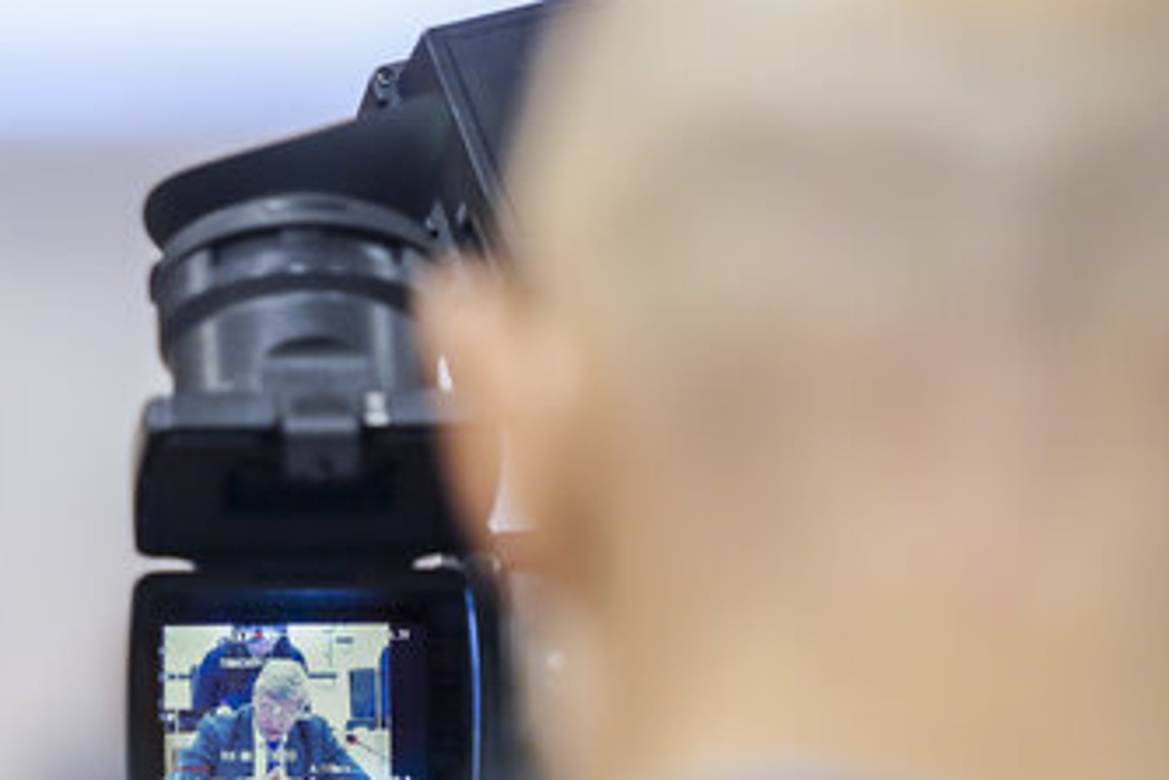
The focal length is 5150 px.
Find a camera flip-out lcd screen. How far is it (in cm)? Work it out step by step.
Position in the image: (302, 704)
Endpoints: (134, 711), (470, 697)
Size in the image = √((470 − 134)² + (711 − 697)²) = 336 px
Actual size ≈ 9.0 cm
Depth = focal length × actual size ÷ size in the image = 5150 × 9.0 ÷ 336 = 137.9 cm
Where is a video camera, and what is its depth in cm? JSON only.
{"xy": [327, 480], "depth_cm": 134.8}
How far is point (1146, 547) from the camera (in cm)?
122.2
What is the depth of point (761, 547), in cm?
122.8
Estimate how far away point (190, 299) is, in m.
1.35
